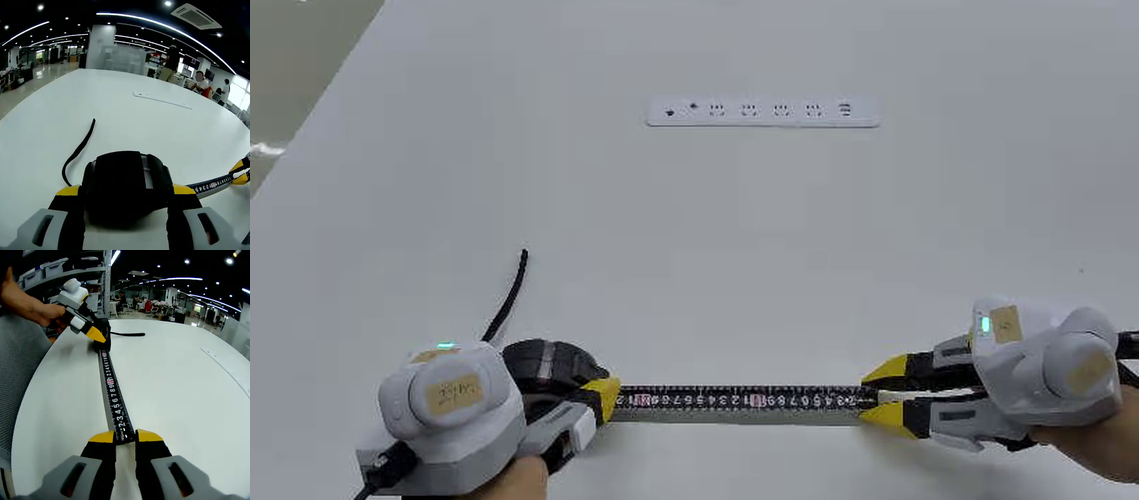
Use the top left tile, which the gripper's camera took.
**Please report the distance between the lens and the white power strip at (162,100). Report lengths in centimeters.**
44.1 centimeters

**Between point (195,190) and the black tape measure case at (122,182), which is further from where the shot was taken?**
Point (195,190)

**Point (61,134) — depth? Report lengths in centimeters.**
19.7 centimeters

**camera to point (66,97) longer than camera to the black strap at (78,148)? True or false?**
True

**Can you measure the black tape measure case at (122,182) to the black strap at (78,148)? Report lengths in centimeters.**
13.1 centimeters

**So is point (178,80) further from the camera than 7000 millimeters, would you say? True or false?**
False

